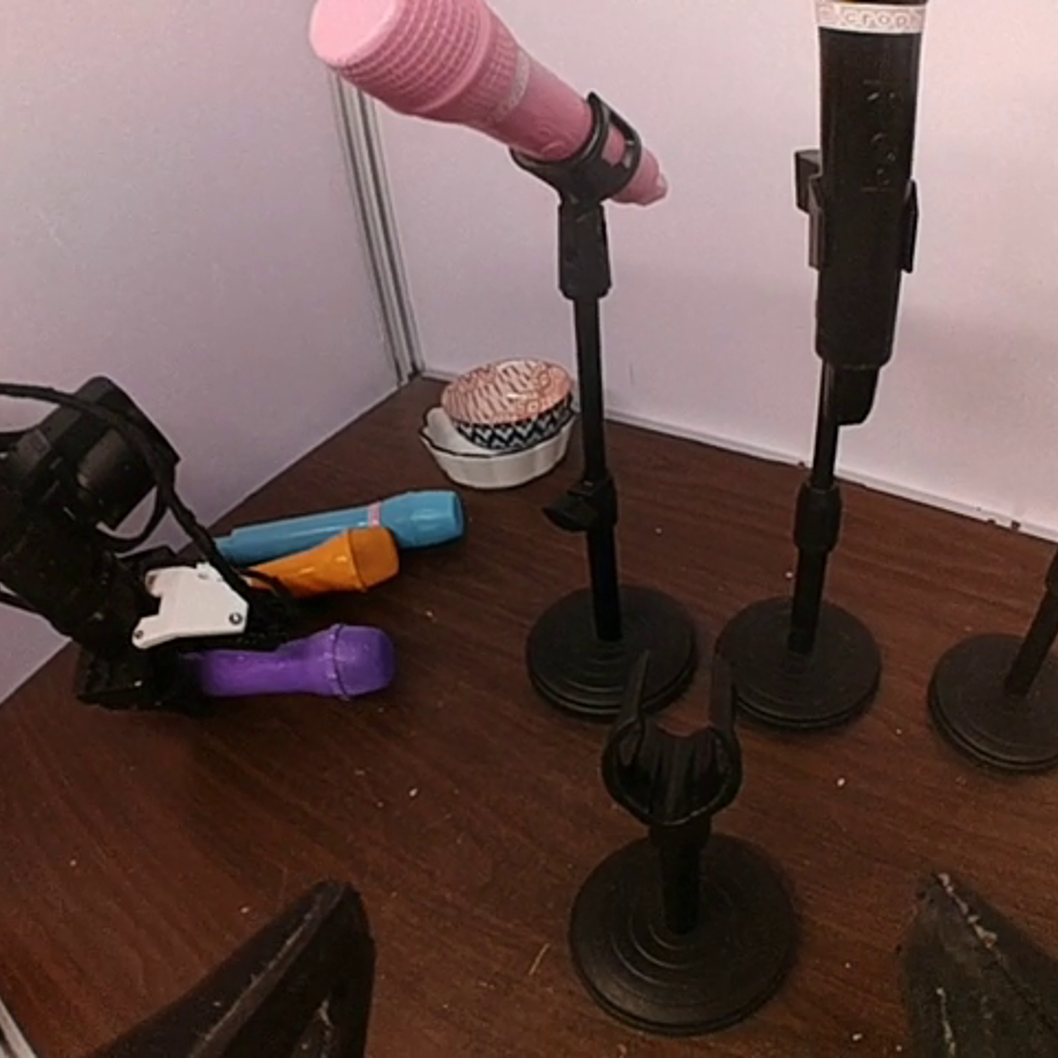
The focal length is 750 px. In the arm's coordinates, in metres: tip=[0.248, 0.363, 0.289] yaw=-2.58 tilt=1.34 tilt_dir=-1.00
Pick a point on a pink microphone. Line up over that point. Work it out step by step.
Pink microphone: at (441, 60)
Spot straight below the gripper: below the image
Error right in the image ≈ -0.042 m
Error up in the image ≈ 0.180 m
Image right, in the arm's axes = (cos(yaw), sin(yaw)) = (cos(-2.58), sin(-2.58)) = (-0.846, -0.533)
Image up, in the arm's axes = (-sin(yaw), cos(yaw)) = (0.533, -0.846)
Move = error right × image right + error up × image up = -0.042 × (-0.846, -0.533) + 0.180 × (0.533, -0.846) = (0.131, -0.130) m
Goal = tip + move = (0.248, 0.363) + (0.131, -0.130) = (0.379, 0.233) m
Length of the move = √(0.131² + (-0.130)²) = 0.185 m
Lined up to begin with (within 0.02 m)? 0.185 ≥ 0.02, so no
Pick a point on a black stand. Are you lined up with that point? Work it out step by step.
Black stand: at (594, 633)
Spot straight below the gripper: below the image
Error right in the image ≈ -0.039 m
Error up in the image ≈ 0.304 m
Image right, in the arm's axes = (cos(yaw), sin(yaw)) = (cos(-2.58), sin(-2.58)) = (-0.846, -0.533)
Image up, in the arm's axes = (-sin(yaw), cos(yaw)) = (0.533, -0.846)
Move = error right × image right + error up × image up = -0.039 × (-0.846, -0.533) + 0.304 × (0.533, -0.846) = (0.195, -0.236) m
Goal = tip + move = (0.248, 0.363) + (0.195, -0.236) = (0.443, 0.127) m
Length of the move = √(0.195² + (-0.236)²) = 0.306 m
Lined up (within 0.02 m)? 0.306 ≥ 0.02, so no
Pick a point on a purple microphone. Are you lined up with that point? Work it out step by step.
Purple microphone: at (349, 660)
Spot straight below the gripper: below the image
Error right in the image ≈ -0.193 m
Error up in the image ≈ 0.268 m
Image right, in the arm's axes = (cos(yaw), sin(yaw)) = (cos(-2.58), sin(-2.58)) = (-0.846, -0.533)
Image up, in the arm's axes = (-sin(yaw), cos(yaw)) = (0.533, -0.846)
Move = error right × image right + error up × image up = -0.193 × (-0.846, -0.533) + 0.268 × (0.533, -0.846) = (0.306, -0.124) m
Goal = tip + move = (0.248, 0.363) + (0.306, -0.124) = (0.554, 0.239) m
Length of the move = √(0.306² + (-0.124)²) = 0.330 m
Lined up (within 0.02 m)? 0.330 ≥ 0.02, so no
